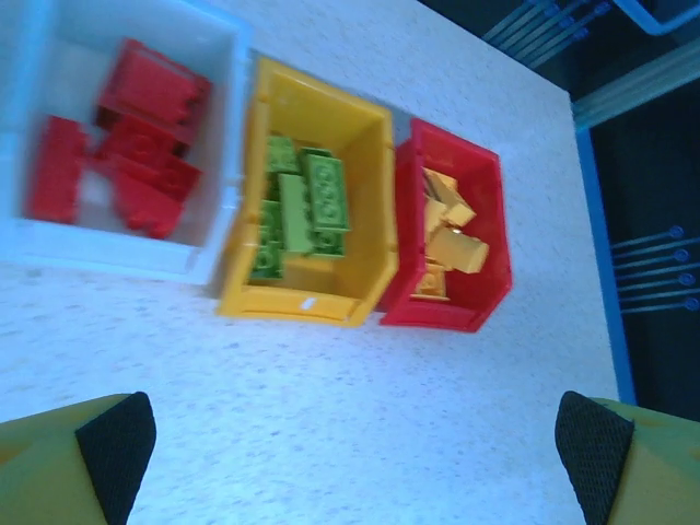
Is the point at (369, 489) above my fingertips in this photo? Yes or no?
No

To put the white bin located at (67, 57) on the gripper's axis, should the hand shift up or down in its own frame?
Up

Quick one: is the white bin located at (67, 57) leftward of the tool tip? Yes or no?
Yes

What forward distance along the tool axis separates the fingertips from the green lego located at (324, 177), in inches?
11.2 in

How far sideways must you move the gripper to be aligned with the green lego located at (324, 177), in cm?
Left by 2.8 cm

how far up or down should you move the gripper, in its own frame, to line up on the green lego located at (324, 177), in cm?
Down by 2.7 cm

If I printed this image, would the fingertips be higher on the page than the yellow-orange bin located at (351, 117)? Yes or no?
No

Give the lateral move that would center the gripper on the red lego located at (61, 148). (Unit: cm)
Left by 17.9 cm

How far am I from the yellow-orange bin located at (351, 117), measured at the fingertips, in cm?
30.1 cm

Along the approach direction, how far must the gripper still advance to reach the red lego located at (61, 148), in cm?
18.7 cm

